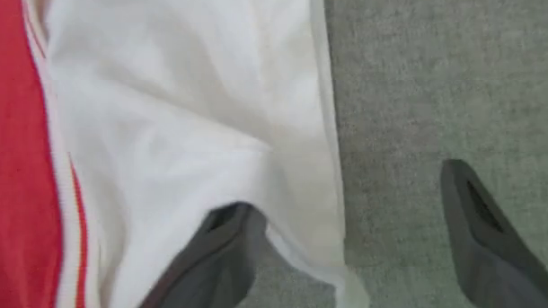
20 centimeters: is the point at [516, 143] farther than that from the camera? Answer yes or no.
no
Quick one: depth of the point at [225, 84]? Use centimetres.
12.6 centimeters
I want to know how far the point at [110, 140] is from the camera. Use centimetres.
13.0 centimeters
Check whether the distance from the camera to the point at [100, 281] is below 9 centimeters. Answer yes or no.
no
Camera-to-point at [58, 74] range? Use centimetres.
12.9 centimeters
